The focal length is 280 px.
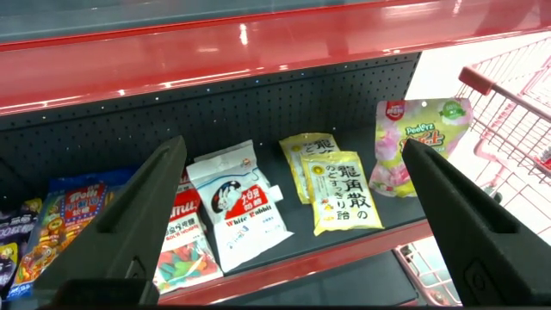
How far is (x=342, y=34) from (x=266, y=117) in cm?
43.8

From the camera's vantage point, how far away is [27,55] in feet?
0.545

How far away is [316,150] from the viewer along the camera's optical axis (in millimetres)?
650

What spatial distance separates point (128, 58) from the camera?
17.8 centimetres

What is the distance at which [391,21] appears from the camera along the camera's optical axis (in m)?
0.210

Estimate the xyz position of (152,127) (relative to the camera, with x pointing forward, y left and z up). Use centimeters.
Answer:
(57.2, 24.6, 6.6)

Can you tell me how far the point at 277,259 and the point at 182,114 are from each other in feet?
1.112

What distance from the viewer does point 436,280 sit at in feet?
2.819

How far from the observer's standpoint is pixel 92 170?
1.944 ft

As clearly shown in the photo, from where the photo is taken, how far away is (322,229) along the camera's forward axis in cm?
52.4

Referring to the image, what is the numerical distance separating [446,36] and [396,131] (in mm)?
294

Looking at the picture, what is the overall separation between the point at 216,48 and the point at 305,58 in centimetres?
6.3

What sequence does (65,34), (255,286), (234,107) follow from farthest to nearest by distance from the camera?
(234,107) → (255,286) → (65,34)

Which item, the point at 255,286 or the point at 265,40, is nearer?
the point at 265,40

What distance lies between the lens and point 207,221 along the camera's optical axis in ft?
1.777

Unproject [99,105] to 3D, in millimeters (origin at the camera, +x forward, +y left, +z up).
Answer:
(511, 318, 100)

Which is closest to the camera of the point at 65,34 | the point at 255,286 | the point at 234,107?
the point at 65,34

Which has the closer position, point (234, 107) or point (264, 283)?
point (264, 283)

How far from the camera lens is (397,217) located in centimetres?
55.6

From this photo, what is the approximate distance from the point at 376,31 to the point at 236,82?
1.262 feet

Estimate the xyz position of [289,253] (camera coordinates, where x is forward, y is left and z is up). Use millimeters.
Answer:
(506, -29, -168)

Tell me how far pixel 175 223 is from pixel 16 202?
36.2 cm
